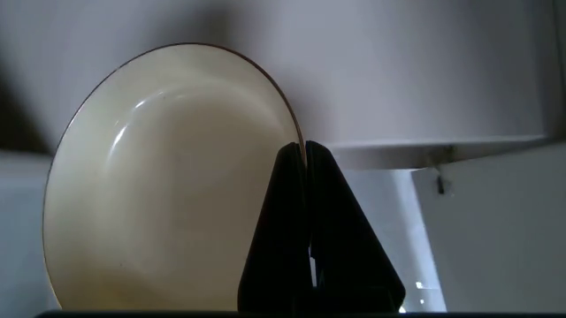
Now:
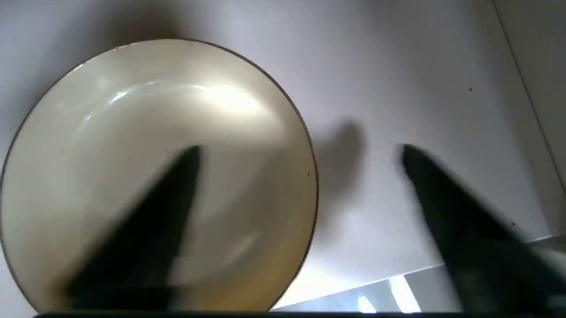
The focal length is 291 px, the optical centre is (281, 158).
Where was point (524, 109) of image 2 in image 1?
[551, 35]
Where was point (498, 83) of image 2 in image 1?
[534, 13]
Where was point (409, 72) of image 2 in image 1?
[466, 0]
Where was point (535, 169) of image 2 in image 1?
[547, 81]
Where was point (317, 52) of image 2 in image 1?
out of view
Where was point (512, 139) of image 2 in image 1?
[534, 56]
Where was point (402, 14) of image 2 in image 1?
out of view
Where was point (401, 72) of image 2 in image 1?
out of view
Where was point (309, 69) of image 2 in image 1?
out of view
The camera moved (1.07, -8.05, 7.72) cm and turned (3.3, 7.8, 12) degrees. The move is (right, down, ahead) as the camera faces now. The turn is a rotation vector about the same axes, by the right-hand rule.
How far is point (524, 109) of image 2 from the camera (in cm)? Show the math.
Match in image 1: (551, 35)
Lens distortion: small
With the camera's turn undone = (551, 35) rotated by (-3.3, -7.8, -12) degrees = (455, 22)
Shift in y = 22 - 109 = -87 px
Pixels from centre = 22 - 158 = -136 px
Depth = (focal length * move down - pixels from centre * move ahead) / shift = (291 * (-8.05) - (-136) * 7.72) / (-87) = (-2342.55 - (-1049.92)) / (-87) = -1292.63 / (-87) = 14.9 cm
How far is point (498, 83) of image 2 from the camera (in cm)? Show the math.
Match in image 1: (534, 13)
Lens distortion: small
With the camera's turn undone = (534, 13) rotated by (-3.3, -7.8, -12) degrees = (437, 6)
Shift in y = 6 - 83 = -77 px
Pixels from centre = 6 - 158 = -152 px
Depth = (focal length * move down - pixels from centre * move ahead) / shift = (291 * (-8.05) - (-152) * 7.72) / (-77) = (-2342.55 - (-1173.44)) / (-77) = -1169.11 / (-77) = 15.2 cm
